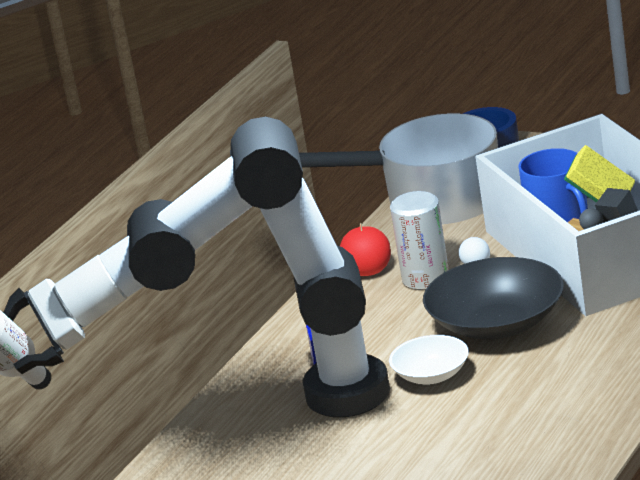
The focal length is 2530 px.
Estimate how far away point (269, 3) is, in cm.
606.8
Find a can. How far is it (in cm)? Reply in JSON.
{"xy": [419, 238], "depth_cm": 340.6}
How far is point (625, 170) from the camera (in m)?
3.533
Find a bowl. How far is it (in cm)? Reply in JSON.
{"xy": [429, 359], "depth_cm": 327.1}
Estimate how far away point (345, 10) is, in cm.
595.4
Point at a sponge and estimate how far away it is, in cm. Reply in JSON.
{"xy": [596, 174], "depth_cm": 342.0}
